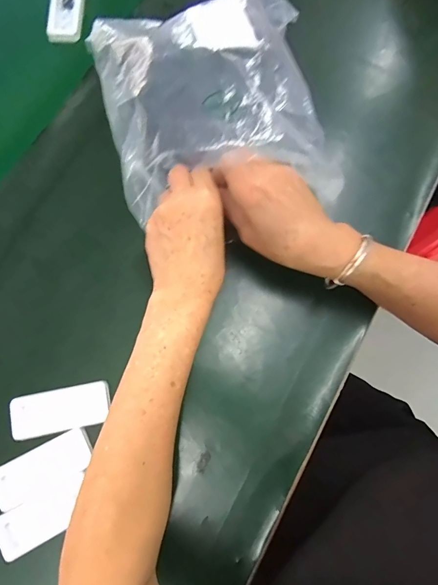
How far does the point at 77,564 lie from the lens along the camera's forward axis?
0.651 feet

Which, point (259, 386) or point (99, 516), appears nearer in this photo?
point (99, 516)

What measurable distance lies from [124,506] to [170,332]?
12.0cm

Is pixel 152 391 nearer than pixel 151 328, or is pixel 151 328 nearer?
pixel 152 391

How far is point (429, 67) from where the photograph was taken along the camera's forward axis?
44.7cm

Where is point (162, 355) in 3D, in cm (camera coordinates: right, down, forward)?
(-4.2, 4.7, 25.6)

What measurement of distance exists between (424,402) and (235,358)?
106.8 centimetres

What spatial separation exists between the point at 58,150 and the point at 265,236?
0.249 metres

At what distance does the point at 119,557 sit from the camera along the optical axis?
19.5cm

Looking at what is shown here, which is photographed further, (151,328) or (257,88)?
(257,88)

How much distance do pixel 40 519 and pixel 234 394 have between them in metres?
0.217

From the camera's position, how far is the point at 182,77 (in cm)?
30.6

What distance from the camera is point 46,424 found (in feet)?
0.976

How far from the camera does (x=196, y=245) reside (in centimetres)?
28.6

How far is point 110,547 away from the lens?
0.196 metres

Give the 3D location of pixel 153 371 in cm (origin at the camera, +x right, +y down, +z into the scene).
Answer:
(-4.9, 5.9, 25.2)

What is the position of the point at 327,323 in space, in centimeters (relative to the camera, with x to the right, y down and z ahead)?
(10.8, 3.1, 35.4)

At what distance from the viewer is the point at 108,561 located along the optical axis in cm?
19.3

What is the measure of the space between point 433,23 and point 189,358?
501 mm

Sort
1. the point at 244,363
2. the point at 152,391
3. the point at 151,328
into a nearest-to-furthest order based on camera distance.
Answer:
the point at 152,391 < the point at 151,328 < the point at 244,363

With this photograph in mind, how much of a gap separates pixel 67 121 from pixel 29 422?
312 millimetres

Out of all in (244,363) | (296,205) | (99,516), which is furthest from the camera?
(244,363)

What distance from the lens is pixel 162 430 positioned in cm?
24.3
